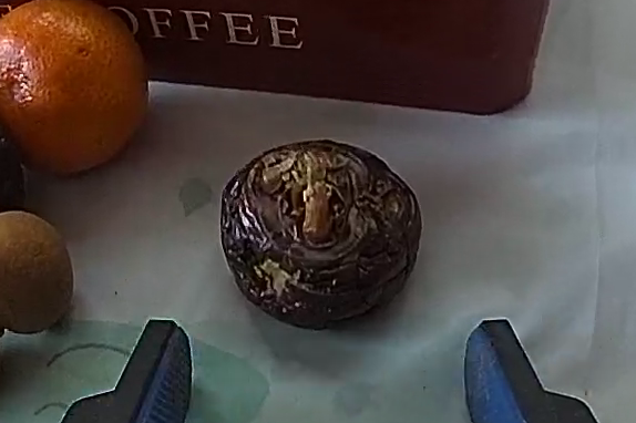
(1) Reading the photo as a north-up map, which of the dark wrinkled fruit located at (318, 224) or the orange located at (60, 74) would you reach first when walking in from its southern edge?
A: the dark wrinkled fruit B: the orange
Solution: A: the dark wrinkled fruit
(2) To widen the gap between the orange located at (60, 74) and the dark wrinkled fruit located at (318, 224) by moving only the dark wrinkled fruit located at (318, 224), should it be shoved right or left in the image?
A: left B: right
Solution: B: right
(3) Suppose someone mistakenly exchanged the positions of the orange located at (60, 74) and the dark wrinkled fruit located at (318, 224). Would the orange located at (60, 74) end up on the right or left of the dark wrinkled fruit located at (318, 224) from this camera's view?
A: right B: left
Solution: A: right
